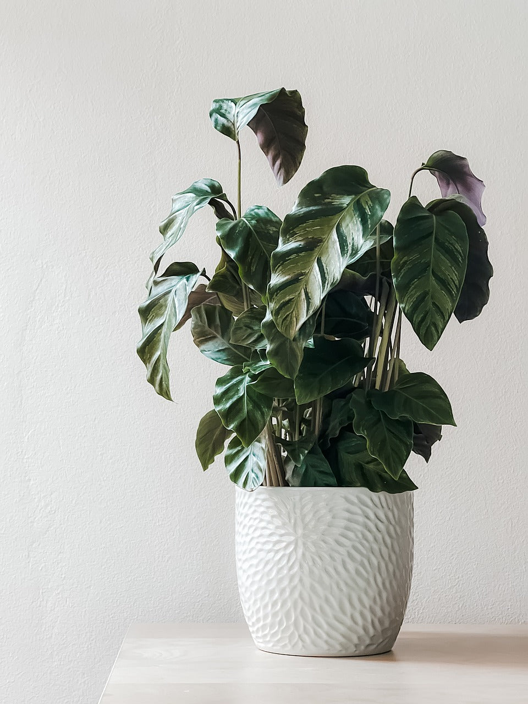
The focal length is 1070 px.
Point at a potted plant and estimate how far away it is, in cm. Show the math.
Pixel: (319, 375)
Opposite edges: (293, 92), (323, 654)
Apparent size = √((323 − 293)² + (654 − 92)²) = 563 px
Real size ≈ 52.2 cm
Distance = focal length × real size ÷ apparent size = 1070 × 52.2 ÷ 563 = 99.2 cm
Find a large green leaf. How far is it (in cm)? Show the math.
Pixel: (322, 242)
Opposite edges: (276, 324), (363, 169)
Apparent size = √((363 − 276)² + (324 − 169)²) = 178 px
Real size ≈ 14.9 cm
Distance = focal length × real size ÷ apparent size = 1070 × 14.9 ÷ 178 = 89.6 cm
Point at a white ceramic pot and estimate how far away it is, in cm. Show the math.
Pixel: (323, 568)
Opposite edges: (236, 544), (407, 590)
Apparent size = √((407 − 236)² + (590 − 544)²) = 177 px
Real size ≈ 16.6 cm
Distance = focal length × real size ÷ apparent size = 1070 × 16.6 ÷ 177 = 100.4 cm
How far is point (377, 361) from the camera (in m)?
1.020
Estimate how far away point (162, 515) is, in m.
1.267
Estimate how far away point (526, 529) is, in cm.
127.8
